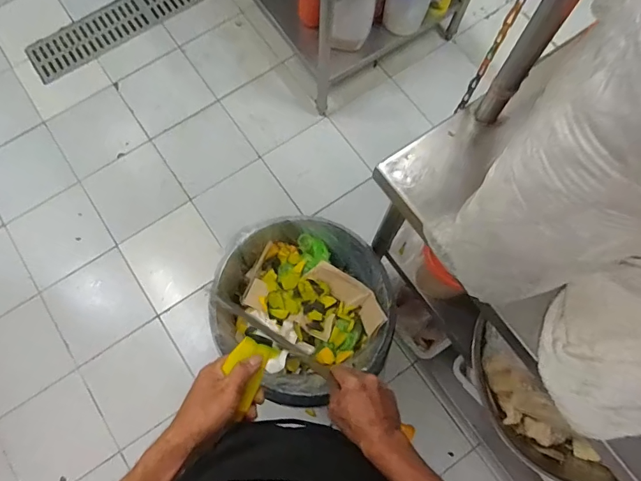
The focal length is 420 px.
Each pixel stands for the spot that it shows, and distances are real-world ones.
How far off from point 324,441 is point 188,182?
1061mm

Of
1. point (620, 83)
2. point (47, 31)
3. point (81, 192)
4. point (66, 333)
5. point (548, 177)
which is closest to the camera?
point (620, 83)

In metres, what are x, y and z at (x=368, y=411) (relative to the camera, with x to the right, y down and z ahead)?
(0.059, 0.219, 0.531)

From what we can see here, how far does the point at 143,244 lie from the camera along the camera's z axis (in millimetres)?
1442

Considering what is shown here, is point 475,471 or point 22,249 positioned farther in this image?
point 22,249

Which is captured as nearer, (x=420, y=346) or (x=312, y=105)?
(x=420, y=346)

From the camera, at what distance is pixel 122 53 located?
1.702 m

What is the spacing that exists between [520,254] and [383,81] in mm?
1305

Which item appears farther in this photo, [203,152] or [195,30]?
[195,30]

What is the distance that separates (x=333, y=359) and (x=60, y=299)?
1.022m

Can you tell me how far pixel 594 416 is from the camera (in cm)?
49.5

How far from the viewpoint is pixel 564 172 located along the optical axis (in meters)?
0.340

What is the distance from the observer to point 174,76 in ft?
5.519

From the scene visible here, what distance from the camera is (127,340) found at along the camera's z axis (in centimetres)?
132.8

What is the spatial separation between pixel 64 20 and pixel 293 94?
0.968 meters

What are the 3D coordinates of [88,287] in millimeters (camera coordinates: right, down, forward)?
(-780, 159, 1374)

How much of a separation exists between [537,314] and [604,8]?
36.4 centimetres

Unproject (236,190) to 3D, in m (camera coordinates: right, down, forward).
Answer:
(-0.307, -0.178, 1.537)

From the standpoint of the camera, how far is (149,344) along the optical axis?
1326 mm

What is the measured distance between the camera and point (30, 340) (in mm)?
1309

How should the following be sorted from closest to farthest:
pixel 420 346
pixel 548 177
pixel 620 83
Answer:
pixel 620 83 < pixel 548 177 < pixel 420 346

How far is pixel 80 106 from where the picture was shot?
1614 mm

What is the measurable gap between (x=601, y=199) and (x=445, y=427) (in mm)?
1125
